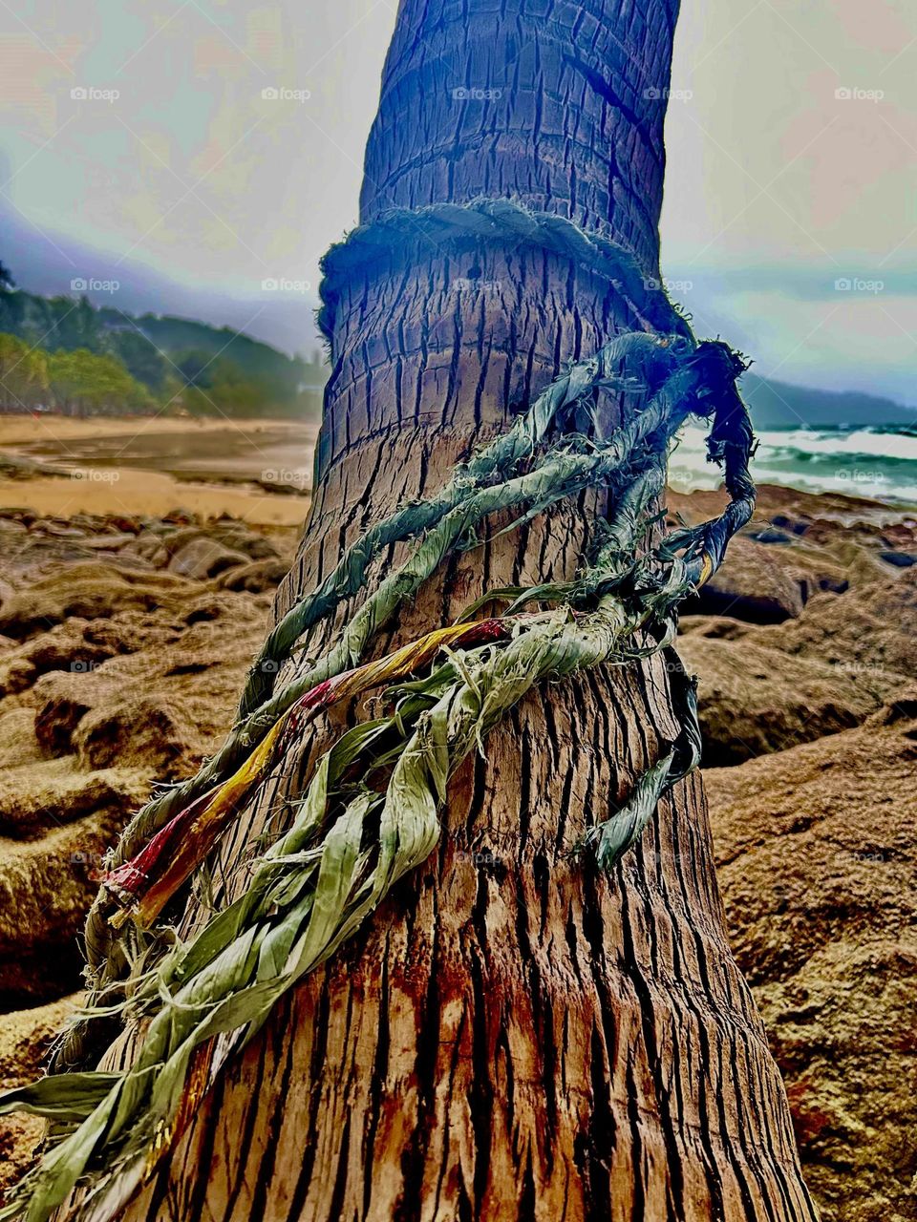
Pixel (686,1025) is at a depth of 1.08 m.
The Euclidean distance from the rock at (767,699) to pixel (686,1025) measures 1.65 m.
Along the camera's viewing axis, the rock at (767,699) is 2.62 m out.
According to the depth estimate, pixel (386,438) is 1.33 m from the camera.
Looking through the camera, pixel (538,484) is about 1.25 m away.
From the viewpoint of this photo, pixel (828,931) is 1.85 m away.
